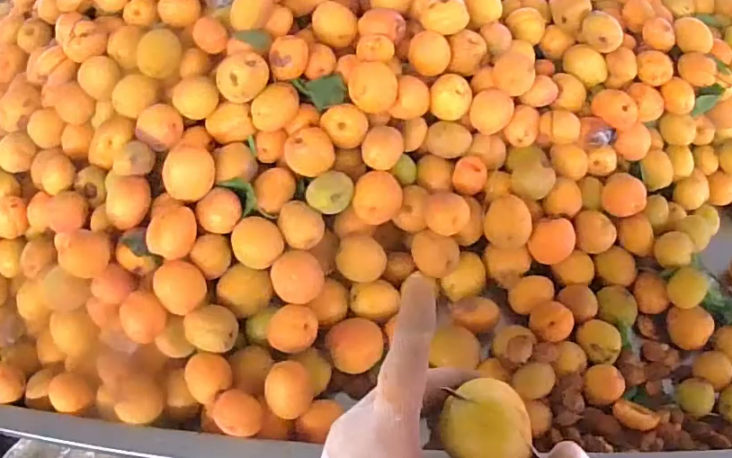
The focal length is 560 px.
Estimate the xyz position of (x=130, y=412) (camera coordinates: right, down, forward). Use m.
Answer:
(-0.208, 0.149, 0.430)

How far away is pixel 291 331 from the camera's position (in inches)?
17.99

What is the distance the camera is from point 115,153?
0.461 meters

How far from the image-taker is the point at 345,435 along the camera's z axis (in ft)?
0.857

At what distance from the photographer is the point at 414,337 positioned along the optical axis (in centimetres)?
25.8

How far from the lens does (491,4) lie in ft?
1.729

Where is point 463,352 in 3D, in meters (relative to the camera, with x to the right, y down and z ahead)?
(0.085, 0.108, 0.475)

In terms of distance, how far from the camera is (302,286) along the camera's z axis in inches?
18.25

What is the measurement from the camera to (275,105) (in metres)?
0.481

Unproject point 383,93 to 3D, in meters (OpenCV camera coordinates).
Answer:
(0.013, -0.121, 0.483)

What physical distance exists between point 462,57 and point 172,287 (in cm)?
33.8

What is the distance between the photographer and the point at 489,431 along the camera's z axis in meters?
0.272

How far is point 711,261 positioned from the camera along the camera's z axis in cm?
57.4
